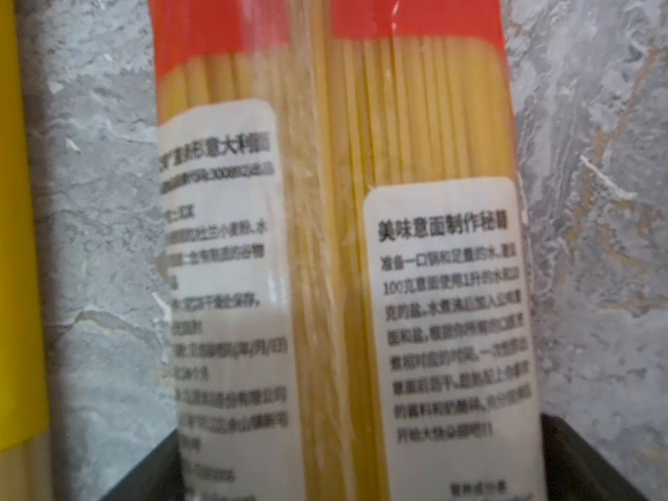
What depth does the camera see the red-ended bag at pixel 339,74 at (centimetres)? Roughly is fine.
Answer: 7 centimetres
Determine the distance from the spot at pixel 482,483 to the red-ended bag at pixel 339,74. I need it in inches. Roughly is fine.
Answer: 3 inches
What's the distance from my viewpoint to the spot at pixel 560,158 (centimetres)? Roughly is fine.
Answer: 9 centimetres
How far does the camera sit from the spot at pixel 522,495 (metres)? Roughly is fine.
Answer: 0.07 metres
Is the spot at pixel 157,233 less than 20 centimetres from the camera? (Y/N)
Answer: Y
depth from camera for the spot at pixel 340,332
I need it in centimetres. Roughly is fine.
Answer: 7 centimetres
